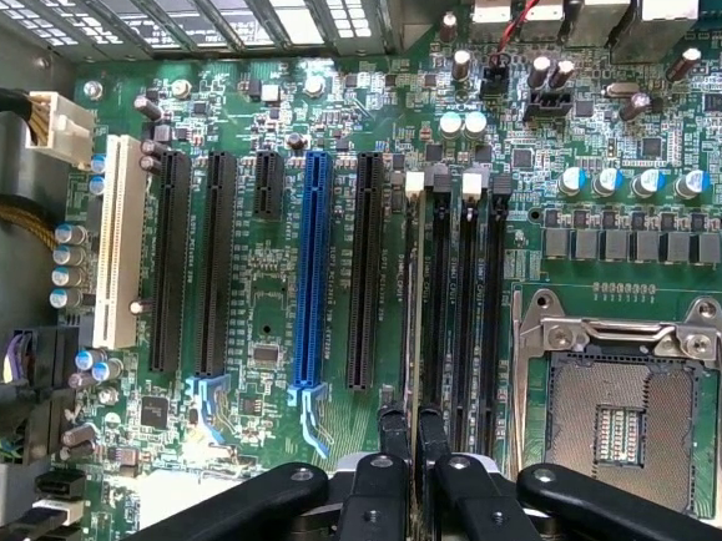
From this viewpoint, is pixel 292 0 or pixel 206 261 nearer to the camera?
pixel 292 0

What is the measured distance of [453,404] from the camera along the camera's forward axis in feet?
0.594

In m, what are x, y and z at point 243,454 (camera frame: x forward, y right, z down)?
(0.197, -0.047, 0.075)

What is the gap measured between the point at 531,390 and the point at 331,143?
0.405ft

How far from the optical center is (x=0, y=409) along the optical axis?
0.150 meters

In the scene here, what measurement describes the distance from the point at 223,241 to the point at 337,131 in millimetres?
64

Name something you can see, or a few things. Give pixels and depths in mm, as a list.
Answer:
- slim dark-green ram stick (414, 293): 185 mm
- open silver processor socket (620, 406): 173 mm

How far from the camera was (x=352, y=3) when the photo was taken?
16.6cm

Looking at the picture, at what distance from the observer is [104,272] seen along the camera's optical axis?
0.196 metres

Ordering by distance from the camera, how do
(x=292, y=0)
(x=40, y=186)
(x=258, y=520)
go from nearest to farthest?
(x=258, y=520) → (x=292, y=0) → (x=40, y=186)

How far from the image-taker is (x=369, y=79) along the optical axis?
0.199 meters

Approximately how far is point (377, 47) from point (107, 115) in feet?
0.396

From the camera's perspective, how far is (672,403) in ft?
0.555

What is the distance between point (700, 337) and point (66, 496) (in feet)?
0.828

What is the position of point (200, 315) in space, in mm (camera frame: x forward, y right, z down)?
(195, -64, 18)

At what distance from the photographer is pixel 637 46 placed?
17.2cm

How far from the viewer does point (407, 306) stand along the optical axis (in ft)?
0.618

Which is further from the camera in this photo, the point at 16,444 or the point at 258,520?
the point at 16,444
